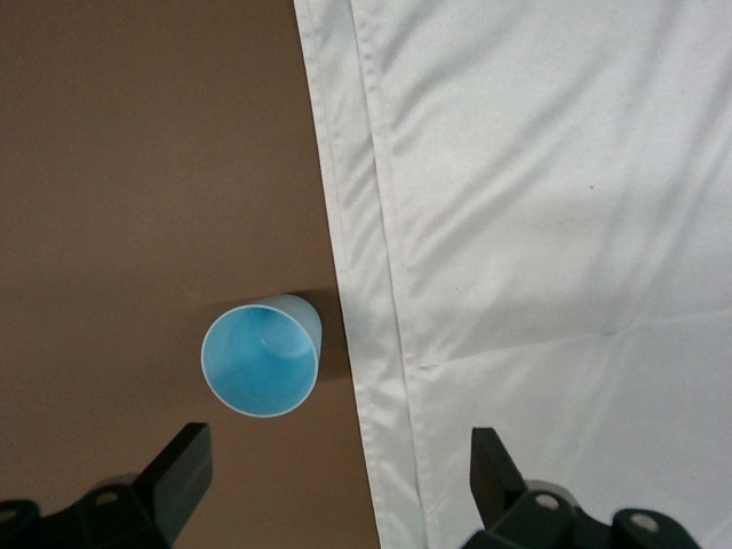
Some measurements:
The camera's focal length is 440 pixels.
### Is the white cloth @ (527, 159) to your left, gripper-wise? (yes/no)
No.

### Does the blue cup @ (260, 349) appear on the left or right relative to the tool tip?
Left.

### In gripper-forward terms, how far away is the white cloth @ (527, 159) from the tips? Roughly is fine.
Around 18cm.

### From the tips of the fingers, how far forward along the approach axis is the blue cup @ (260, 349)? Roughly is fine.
Around 20cm.

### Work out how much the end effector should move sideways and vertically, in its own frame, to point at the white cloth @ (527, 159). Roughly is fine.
13cm to the right; 14cm up.

